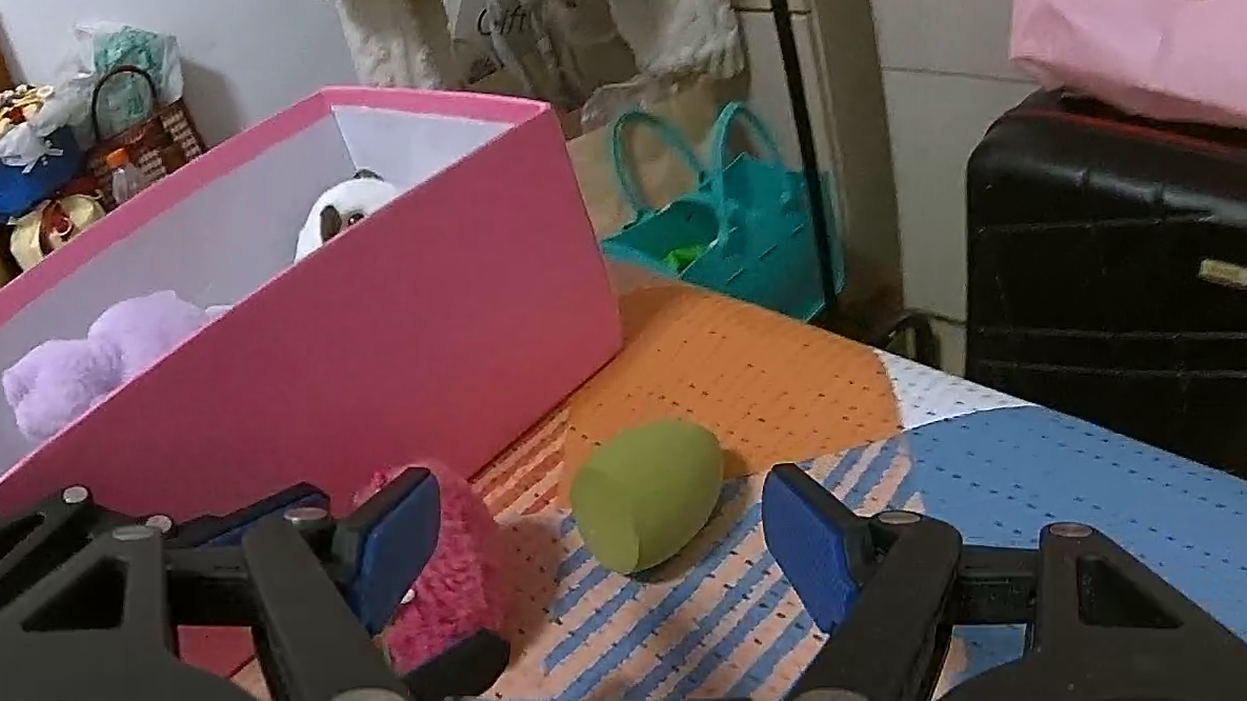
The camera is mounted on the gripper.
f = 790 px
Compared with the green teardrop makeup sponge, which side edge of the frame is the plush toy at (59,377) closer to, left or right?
Left
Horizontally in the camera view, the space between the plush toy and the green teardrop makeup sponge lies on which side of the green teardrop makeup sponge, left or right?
Left
